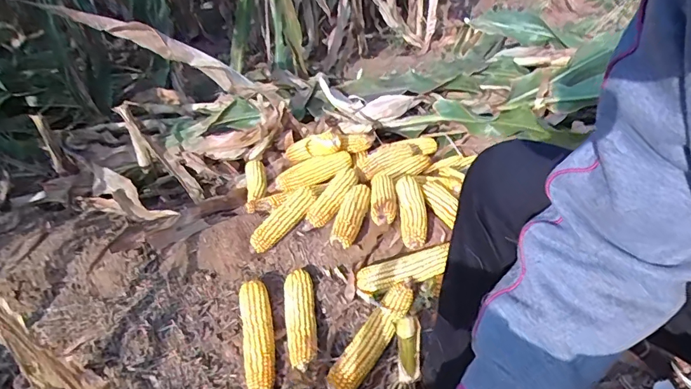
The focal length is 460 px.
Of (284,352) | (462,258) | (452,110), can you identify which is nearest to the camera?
(462,258)

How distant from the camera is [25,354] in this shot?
2.297 feet

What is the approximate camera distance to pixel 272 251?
95.2cm

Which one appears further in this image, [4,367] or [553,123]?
[553,123]

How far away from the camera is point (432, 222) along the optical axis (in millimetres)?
966

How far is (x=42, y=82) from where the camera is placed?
1941 mm

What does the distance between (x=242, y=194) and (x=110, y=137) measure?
0.710 meters

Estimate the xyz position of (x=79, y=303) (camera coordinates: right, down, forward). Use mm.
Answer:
(-563, 231, 972)

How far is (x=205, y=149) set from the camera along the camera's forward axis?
4.457ft

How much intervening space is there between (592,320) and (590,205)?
89mm

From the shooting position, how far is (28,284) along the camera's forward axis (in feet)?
3.309

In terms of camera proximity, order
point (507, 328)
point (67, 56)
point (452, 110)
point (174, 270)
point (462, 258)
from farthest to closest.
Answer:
1. point (67, 56)
2. point (452, 110)
3. point (174, 270)
4. point (462, 258)
5. point (507, 328)

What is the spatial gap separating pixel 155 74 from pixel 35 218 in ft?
2.855

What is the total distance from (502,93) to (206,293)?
3.482 feet

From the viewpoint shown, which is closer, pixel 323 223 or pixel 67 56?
pixel 323 223

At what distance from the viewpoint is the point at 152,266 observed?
996mm

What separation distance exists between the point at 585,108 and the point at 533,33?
21.09 inches

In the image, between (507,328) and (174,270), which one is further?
(174,270)

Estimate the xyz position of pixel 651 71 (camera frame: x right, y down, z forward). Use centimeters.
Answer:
(15.8, -6.4, 23.7)

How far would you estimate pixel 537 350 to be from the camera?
0.350 metres

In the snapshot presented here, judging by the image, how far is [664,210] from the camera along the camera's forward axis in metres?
0.265

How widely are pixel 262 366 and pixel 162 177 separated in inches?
33.51

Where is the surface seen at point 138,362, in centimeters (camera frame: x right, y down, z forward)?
(-39.1, 31.6, 86.5)
